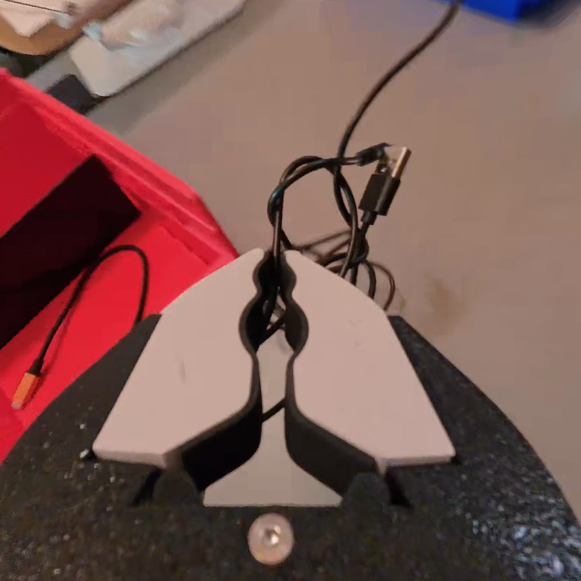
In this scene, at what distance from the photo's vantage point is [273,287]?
13.0cm

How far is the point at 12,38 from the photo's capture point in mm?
322

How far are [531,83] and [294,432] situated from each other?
1.163 ft

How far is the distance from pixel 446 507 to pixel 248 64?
45.0 centimetres

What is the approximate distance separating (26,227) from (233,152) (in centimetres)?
18.5

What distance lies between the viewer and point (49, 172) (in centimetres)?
37.2

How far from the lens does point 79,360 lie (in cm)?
28.4

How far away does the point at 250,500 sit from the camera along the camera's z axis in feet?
0.722

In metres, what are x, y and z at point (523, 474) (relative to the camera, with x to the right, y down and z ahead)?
(0.038, 0.030, 0.063)

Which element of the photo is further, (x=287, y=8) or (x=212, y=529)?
(x=287, y=8)

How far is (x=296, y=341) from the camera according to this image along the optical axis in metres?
0.099

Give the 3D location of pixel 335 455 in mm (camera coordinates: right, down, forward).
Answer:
(8, 30, 68)

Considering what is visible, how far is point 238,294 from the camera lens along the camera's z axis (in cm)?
10.1

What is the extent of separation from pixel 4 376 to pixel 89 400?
301 millimetres

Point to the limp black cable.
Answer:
(344, 140)

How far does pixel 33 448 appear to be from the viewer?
0.204ft
